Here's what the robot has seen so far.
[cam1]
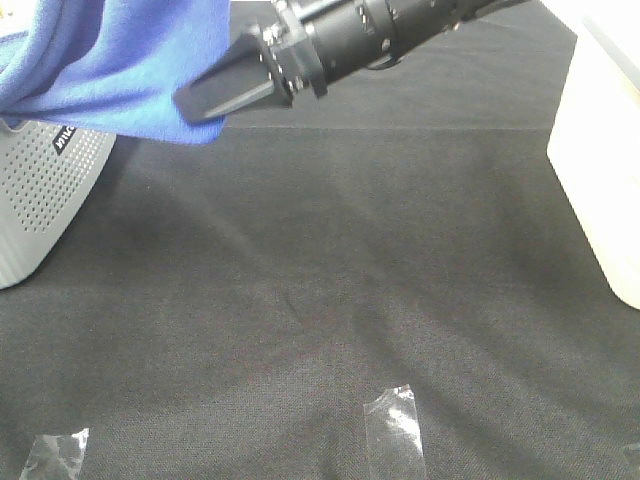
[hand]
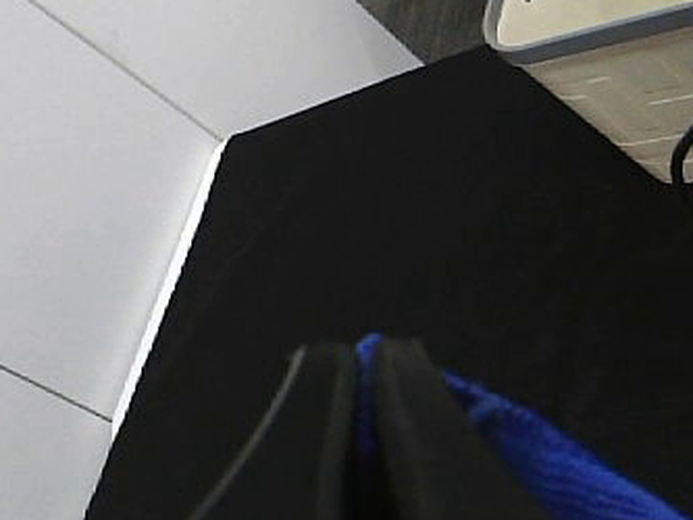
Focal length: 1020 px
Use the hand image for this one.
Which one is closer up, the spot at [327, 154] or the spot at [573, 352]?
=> The closer one is the spot at [573, 352].
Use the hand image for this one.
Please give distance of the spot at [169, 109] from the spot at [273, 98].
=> That's roughly 8.0 inches.
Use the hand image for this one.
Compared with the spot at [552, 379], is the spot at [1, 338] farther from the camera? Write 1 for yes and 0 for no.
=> 1
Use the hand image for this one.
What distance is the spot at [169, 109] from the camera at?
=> Approximately 54.3 inches.
